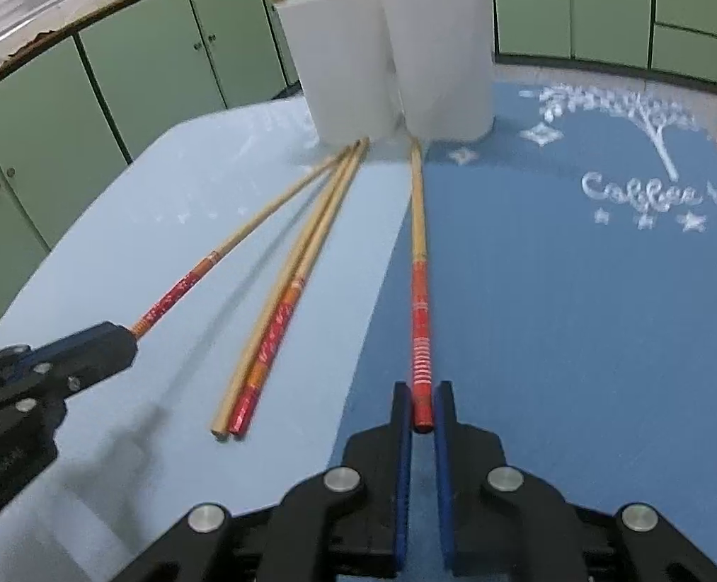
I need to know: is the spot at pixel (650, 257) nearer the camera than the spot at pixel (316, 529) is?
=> no
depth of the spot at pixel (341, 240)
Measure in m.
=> about 0.242m
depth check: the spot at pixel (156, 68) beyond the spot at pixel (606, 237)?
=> yes
